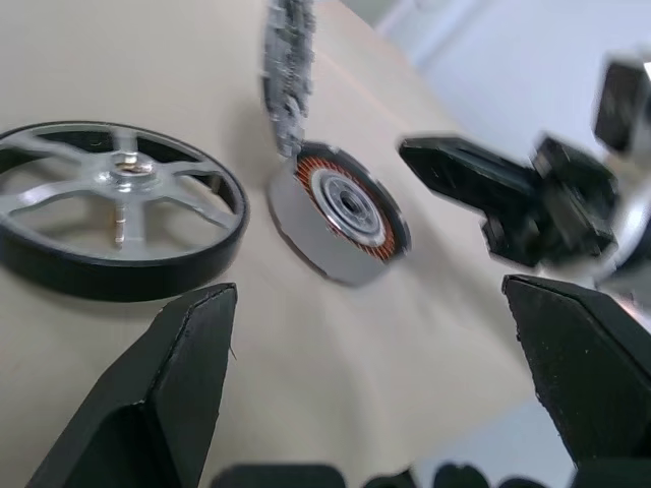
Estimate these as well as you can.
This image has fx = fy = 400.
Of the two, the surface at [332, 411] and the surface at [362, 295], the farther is the surface at [362, 295].
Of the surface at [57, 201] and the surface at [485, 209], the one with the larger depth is the surface at [485, 209].
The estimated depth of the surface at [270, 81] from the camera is 16.8 cm.
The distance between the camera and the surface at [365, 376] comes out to 18.8 cm.
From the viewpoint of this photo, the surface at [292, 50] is 18.9 cm away.
